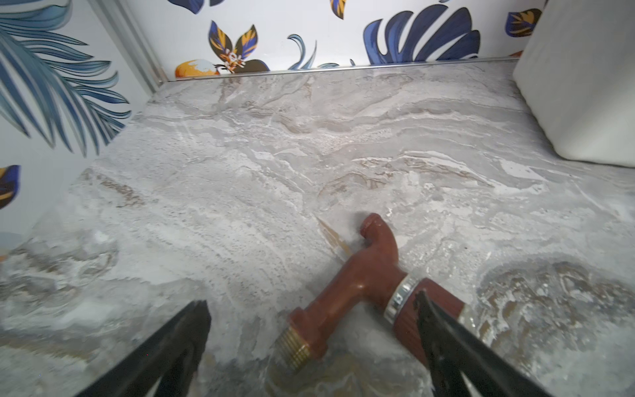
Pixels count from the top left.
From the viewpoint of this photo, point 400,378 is 12.6 centimeters away.
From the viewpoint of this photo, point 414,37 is 36.3 centimeters away.
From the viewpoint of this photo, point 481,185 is 20.5 centimeters away.
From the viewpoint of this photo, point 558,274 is 15.4 centimeters away.
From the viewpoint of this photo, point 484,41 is 36.6 centimeters away.
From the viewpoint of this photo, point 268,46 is 38.1 centimeters away.
